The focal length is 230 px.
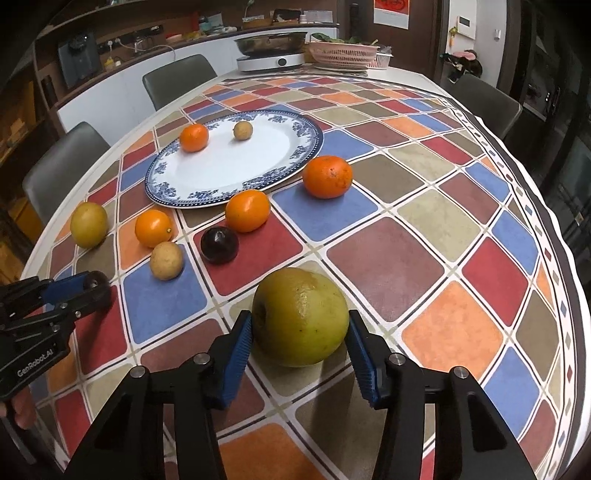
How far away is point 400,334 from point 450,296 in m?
0.050

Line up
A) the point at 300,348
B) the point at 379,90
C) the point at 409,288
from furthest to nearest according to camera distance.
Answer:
the point at 379,90 → the point at 409,288 → the point at 300,348

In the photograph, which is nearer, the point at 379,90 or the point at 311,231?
the point at 311,231

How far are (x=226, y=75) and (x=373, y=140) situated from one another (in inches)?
30.11

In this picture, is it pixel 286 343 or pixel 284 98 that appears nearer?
pixel 286 343

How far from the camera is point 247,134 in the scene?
251 millimetres

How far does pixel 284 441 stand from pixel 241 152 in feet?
0.894

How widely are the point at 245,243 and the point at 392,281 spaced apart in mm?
109

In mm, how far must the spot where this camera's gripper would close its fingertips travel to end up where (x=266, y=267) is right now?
45

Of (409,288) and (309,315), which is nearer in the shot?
(309,315)

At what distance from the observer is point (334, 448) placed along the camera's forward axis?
8.8 cm

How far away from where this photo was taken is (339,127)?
0.276 metres

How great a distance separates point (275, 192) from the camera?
19.9cm

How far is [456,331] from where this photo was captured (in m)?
0.120

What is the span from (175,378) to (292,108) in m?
0.395

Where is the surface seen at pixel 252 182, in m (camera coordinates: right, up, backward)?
(-0.041, 0.064, -0.193)

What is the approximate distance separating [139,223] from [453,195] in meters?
0.300

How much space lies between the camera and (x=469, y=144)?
0.270 metres

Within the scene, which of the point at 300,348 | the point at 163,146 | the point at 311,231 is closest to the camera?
the point at 300,348

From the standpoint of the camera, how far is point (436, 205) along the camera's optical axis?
18.5 cm

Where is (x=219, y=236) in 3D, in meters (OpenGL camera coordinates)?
(-0.053, 0.012, -0.147)

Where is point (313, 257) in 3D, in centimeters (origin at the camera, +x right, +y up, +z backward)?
(1.0, -0.2, -15.9)

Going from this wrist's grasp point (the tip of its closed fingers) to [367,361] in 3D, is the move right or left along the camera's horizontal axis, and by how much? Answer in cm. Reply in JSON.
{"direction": "right", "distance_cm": 2.4}

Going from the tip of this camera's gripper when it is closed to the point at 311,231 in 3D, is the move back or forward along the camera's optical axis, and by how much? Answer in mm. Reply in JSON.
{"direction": "forward", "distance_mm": 42}

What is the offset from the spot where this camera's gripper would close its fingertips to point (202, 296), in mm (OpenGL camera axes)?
(-68, 8, -16)

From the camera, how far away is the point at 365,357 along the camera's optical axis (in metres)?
0.076

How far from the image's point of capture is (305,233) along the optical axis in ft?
0.561
